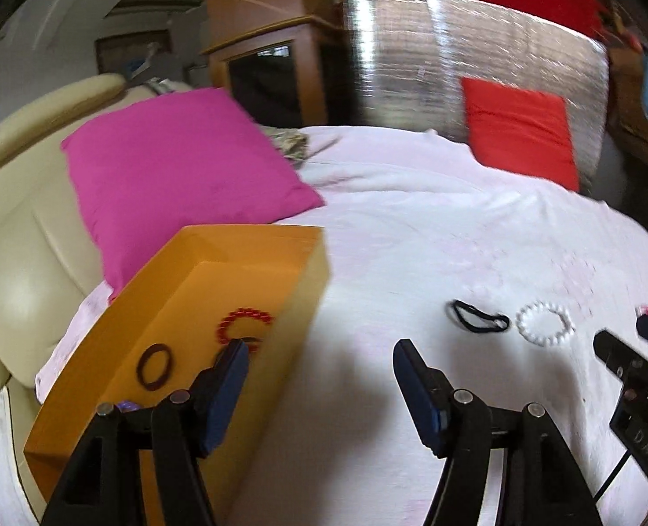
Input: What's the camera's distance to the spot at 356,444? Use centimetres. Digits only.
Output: 15.4
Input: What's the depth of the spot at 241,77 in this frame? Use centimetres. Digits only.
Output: 74.6
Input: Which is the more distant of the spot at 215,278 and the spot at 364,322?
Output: spot at 215,278
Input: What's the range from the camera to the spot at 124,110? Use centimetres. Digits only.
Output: 31.8
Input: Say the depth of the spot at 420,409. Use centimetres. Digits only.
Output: 7.7
